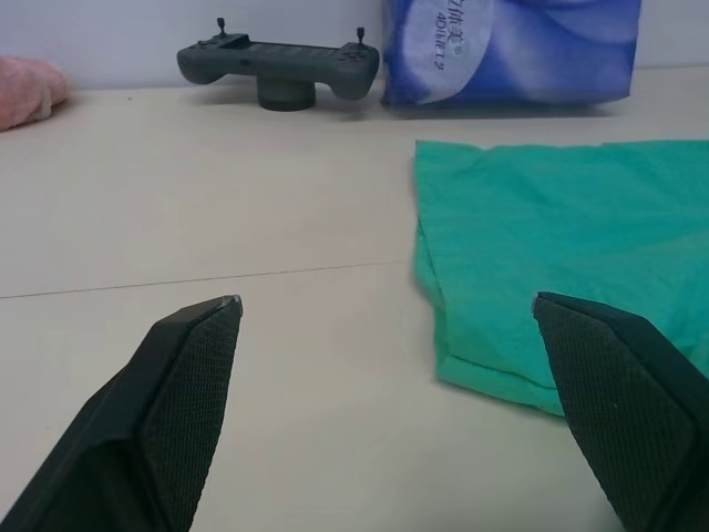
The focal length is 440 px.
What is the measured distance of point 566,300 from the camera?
9.2cm

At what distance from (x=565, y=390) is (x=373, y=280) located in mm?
147

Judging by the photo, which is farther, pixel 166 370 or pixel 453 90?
pixel 453 90

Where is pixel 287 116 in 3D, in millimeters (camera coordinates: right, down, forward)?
(-68, -154, 446)

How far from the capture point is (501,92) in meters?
0.43

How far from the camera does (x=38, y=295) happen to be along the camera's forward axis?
0.716ft

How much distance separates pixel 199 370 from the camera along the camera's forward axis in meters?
0.08

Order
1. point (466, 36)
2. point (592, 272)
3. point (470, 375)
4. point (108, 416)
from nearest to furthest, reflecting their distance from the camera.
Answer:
point (108, 416) < point (470, 375) < point (592, 272) < point (466, 36)

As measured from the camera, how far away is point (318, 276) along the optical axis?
0.765 feet

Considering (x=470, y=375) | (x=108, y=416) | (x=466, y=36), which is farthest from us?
(x=466, y=36)

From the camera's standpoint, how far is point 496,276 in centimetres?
21.5

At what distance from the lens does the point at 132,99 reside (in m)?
0.50

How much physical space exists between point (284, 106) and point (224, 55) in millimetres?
76

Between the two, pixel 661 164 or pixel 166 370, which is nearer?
pixel 166 370

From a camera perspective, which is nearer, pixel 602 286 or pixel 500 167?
pixel 602 286

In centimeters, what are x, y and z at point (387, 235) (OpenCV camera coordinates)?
(2.0, -1.9, 26.6)

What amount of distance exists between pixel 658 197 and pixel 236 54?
0.39 meters

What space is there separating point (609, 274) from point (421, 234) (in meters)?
0.10

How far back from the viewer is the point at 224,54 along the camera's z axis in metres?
0.44

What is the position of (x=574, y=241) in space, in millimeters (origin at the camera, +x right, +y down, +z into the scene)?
(127, -15, 250)

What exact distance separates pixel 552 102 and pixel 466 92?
9.3cm

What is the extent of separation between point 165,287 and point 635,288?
0.746 ft

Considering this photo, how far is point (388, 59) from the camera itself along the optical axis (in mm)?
426
